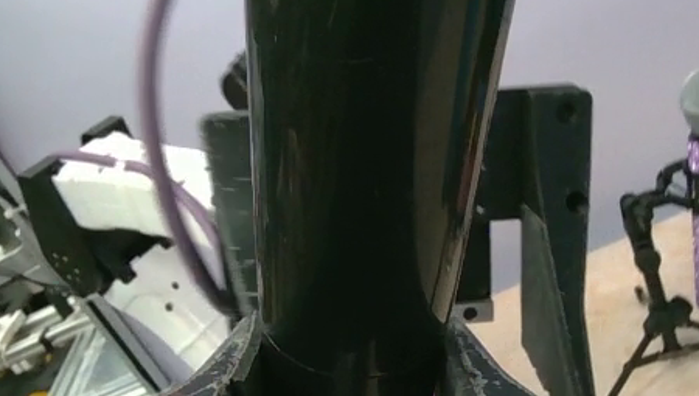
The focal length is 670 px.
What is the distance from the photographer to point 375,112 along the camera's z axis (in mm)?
85

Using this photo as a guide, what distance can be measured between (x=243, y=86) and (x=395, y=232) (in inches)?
10.51

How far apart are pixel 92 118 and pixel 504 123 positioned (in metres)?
0.655

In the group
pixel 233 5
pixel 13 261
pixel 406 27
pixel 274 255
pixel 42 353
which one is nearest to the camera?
pixel 406 27

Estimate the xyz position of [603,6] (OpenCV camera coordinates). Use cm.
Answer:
(29.5, -22.1, 77.9)

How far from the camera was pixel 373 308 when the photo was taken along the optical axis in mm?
102

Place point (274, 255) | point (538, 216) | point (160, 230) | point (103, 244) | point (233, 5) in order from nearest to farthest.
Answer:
point (274, 255), point (538, 216), point (160, 230), point (103, 244), point (233, 5)

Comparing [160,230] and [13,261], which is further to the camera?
[13,261]

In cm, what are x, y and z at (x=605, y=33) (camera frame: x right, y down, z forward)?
(30.2, -19.3, 79.2)

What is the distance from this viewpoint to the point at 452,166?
0.310 feet

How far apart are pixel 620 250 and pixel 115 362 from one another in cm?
84.6

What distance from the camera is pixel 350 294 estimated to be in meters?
0.101

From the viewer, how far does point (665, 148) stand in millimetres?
852

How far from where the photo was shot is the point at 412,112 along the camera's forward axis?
0.283 ft

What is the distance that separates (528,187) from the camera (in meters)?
0.236

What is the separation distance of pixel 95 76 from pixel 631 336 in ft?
2.152

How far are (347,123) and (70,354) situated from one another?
134.9 centimetres

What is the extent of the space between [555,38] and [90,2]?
0.522m

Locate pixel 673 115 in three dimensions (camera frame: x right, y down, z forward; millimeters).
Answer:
(409, -103, 836)

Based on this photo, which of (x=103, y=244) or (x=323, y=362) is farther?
(x=103, y=244)

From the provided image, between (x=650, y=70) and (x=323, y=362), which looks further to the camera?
(x=650, y=70)

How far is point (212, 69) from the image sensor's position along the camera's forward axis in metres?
0.772

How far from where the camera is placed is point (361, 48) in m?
0.081
